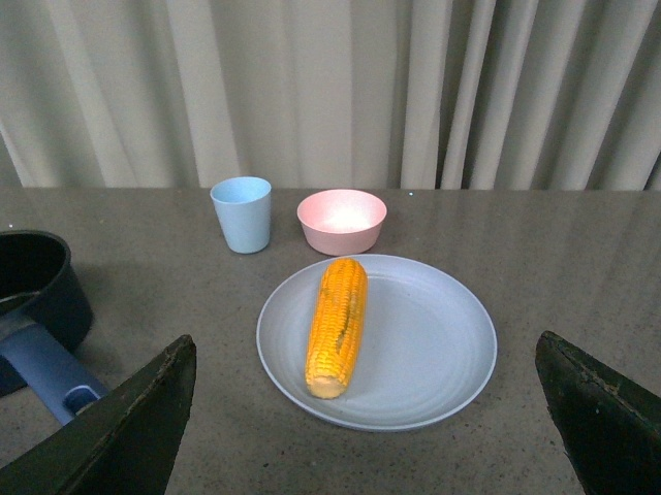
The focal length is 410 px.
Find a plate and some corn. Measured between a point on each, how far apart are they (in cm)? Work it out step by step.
Plate: at (426, 363), depth ~ 38.7 cm
Corn: at (336, 329), depth ~ 36.4 cm
Difference in the image plane ~ 9.3 cm
Depth difference = 38.7 - 36.4 = 2.3 cm
Straight-line distance = sqrt(difference in the image plane**2 + depth difference**2) = sqrt(9.3**2 + 2.3**2) = 9.6 cm
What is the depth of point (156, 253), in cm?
56.3
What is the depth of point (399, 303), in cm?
45.6
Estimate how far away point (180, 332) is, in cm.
43.3
